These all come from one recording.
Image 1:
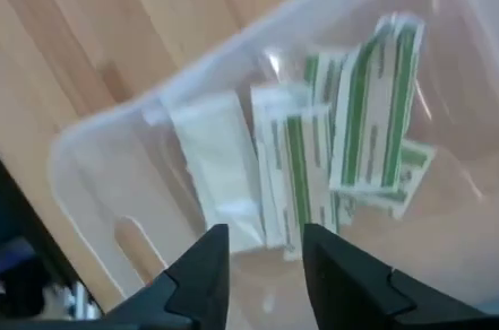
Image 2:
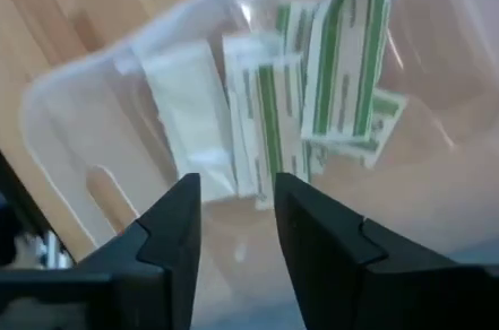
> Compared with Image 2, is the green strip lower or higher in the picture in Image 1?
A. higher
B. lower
B. lower
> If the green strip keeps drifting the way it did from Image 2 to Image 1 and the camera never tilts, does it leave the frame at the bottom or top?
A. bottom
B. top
A. bottom
